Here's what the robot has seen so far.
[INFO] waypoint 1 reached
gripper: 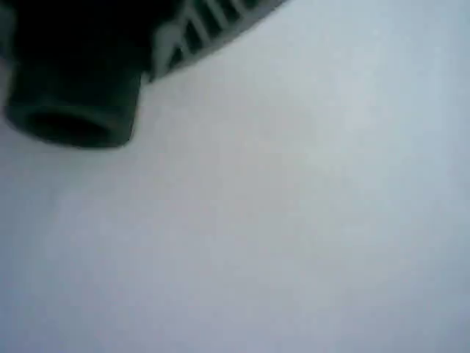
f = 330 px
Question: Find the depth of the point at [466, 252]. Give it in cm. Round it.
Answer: 13 cm.

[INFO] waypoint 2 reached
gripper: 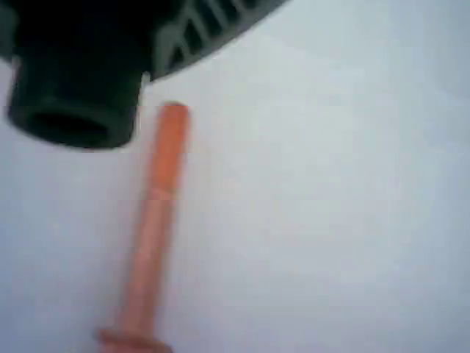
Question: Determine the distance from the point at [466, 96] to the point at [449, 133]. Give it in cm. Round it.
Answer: 2 cm.

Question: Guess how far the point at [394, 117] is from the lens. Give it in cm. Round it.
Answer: 21 cm.

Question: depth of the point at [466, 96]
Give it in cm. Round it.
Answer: 20 cm.

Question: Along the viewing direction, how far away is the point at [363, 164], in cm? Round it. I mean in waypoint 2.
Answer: 22 cm.

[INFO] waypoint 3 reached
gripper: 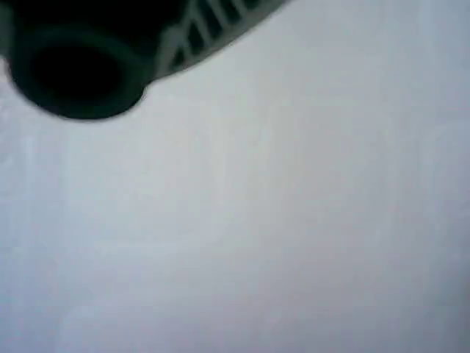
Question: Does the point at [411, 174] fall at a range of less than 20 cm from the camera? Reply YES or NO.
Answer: NO.

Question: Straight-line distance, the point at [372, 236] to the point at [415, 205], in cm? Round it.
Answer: 4 cm.

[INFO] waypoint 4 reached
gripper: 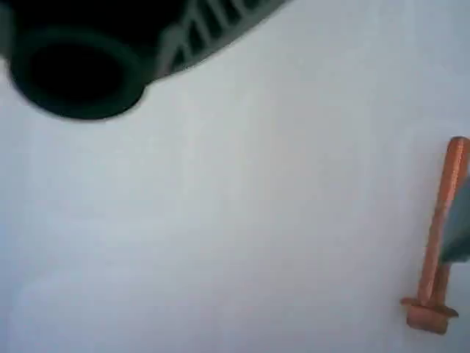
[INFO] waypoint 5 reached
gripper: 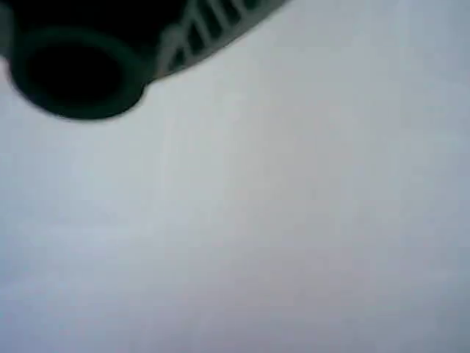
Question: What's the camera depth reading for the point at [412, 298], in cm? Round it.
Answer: 26 cm.

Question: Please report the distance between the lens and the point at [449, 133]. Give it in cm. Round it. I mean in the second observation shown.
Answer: 20 cm.

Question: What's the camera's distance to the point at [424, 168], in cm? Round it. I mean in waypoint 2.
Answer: 21 cm.

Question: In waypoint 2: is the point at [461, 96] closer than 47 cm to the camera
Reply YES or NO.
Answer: YES.

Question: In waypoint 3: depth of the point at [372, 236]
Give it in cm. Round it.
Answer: 26 cm.

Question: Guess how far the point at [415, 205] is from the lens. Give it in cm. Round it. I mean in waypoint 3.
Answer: 26 cm.

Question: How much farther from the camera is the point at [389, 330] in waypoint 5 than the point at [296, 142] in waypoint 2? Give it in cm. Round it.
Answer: 4 cm.

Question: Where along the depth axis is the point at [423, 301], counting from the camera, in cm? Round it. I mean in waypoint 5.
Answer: 26 cm.

